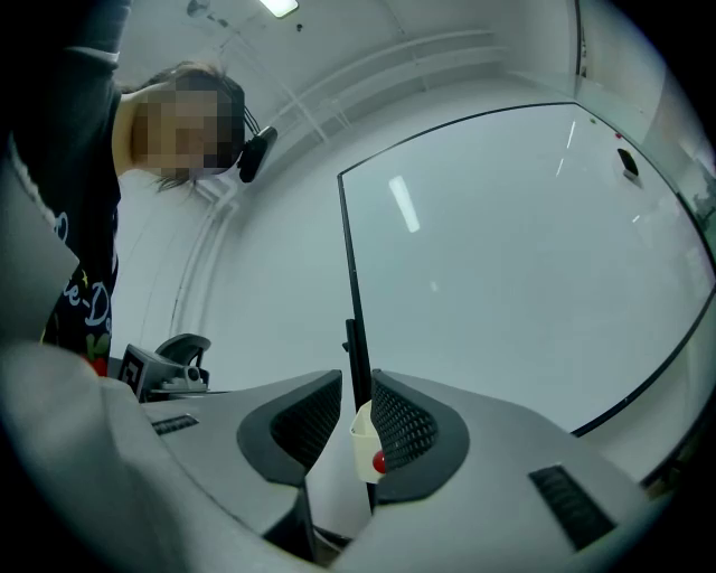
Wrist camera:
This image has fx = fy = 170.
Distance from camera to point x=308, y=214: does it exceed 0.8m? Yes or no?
yes
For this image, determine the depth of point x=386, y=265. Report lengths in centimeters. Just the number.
37.4
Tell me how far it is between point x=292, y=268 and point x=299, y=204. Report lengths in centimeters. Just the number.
63.8
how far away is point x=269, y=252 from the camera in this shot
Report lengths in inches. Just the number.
49.9
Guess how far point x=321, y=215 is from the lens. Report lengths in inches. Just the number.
43.4
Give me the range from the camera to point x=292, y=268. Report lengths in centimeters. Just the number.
105.3
